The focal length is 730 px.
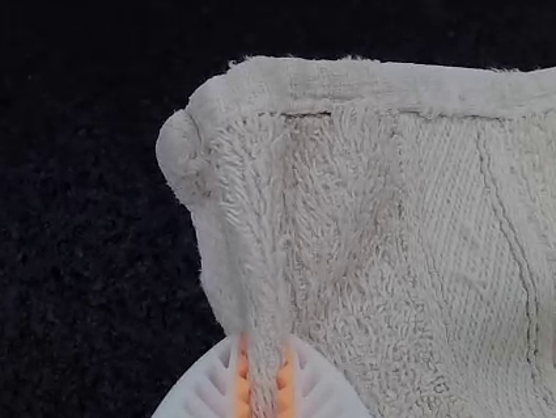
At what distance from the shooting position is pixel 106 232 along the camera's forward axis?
0.661 feet

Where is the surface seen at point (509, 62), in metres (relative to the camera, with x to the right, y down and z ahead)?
(0.080, -0.051, 0.234)

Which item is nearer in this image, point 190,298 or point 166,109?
point 190,298

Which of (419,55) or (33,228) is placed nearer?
(33,228)

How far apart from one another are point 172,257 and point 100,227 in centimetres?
2.4

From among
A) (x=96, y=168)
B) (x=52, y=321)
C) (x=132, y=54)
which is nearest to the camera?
(x=52, y=321)

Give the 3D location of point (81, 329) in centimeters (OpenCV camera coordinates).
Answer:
(-5.3, 3.3, 18.8)

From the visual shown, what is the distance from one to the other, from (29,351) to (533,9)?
0.689 feet

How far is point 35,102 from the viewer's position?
8.78 inches

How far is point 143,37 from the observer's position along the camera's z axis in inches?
9.28

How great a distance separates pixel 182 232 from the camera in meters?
0.20

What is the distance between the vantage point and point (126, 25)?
0.24 meters

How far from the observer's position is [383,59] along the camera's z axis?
0.763ft

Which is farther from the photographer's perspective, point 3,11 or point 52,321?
point 3,11

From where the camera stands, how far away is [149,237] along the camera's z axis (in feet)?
0.66

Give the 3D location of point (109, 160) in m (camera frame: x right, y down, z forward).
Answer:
(-0.051, -0.015, 0.213)

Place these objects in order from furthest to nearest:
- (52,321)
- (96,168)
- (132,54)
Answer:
(132,54) → (96,168) → (52,321)

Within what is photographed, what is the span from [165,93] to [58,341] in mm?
85

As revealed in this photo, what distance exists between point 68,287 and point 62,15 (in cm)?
10.6

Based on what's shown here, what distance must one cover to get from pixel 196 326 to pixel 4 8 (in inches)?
5.72

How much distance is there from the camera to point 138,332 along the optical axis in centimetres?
18.8

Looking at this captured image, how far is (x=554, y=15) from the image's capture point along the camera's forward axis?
0.25m

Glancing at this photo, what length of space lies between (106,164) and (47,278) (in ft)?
0.13
